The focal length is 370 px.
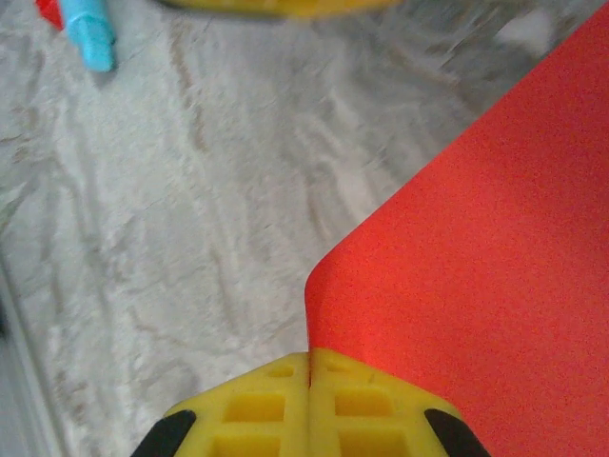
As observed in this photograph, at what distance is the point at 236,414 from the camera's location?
2.81 inches

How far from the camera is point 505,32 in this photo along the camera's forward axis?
150 millimetres

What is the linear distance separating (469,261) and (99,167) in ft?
0.821

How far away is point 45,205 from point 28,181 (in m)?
0.043

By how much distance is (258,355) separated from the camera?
161 millimetres

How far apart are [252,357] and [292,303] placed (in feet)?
0.098

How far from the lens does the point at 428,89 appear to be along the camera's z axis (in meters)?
0.159

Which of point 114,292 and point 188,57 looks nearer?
point 114,292

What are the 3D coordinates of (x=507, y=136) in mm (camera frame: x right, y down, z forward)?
(59, -27, 108)

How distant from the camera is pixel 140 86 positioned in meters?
0.262

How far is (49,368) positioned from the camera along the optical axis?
223mm

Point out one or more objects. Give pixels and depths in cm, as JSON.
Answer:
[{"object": "marbled table", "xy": [190, 210], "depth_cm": 20.4}, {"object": "sheet", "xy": [476, 238], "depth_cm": 10.1}]

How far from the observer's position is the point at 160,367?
18.4 cm

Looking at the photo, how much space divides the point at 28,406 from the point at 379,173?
0.246 meters

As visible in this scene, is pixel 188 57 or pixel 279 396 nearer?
pixel 279 396

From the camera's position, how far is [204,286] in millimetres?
186

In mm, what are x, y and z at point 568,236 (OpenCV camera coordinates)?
(66, 2, 92)

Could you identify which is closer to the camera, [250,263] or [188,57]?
[250,263]
